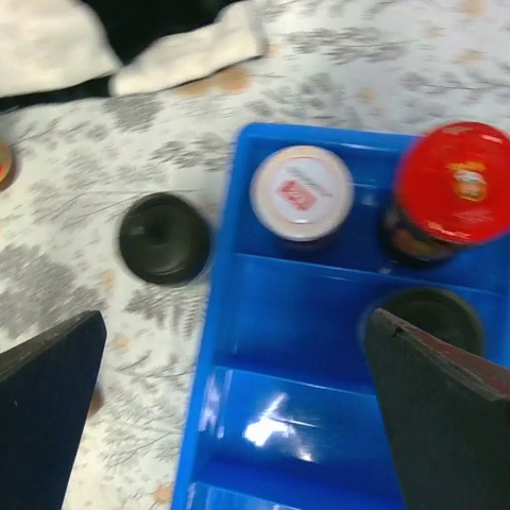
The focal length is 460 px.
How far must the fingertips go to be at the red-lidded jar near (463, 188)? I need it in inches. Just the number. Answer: 6.2
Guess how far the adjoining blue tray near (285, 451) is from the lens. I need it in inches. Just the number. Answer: 14.5
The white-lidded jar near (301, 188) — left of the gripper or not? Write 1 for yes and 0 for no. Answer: 0
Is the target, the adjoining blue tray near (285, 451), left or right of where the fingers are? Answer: right
